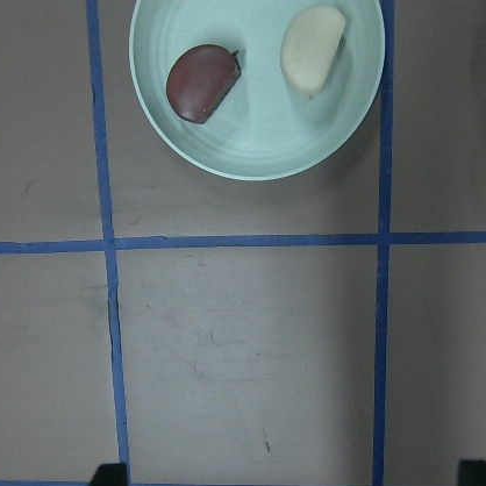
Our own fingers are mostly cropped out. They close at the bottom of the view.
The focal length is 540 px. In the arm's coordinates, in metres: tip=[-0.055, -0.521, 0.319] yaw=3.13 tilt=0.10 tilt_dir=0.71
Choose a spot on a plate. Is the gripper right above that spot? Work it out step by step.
Plate: at (269, 133)
Spot straight below the gripper: (289, 283)
Error right in the picture: about -0.018 m
Error up in the picture: about 0.128 m
Picture right, in the arm's axes = (cos(yaw), sin(yaw)) = (cos(3.13), sin(3.13)) = (-1.000, 0.012)
Picture up, in the arm's axes = (-sin(yaw), cos(yaw)) = (-0.012, -1.000)
Move = error right * picture right + error up * picture up = -0.018 * (-1.000, 0.012) + 0.128 * (-0.012, -1.000) = (0.016, -0.128) m
Goal = tip + move = (-0.055, -0.521) + (0.016, -0.128) = (-0.039, -0.649) m
Distance to move = sqrt(0.016^2 + (-0.128)^2) = 0.129 m
Lined up (within 0.02 m)? 0.129 >= 0.02, so no
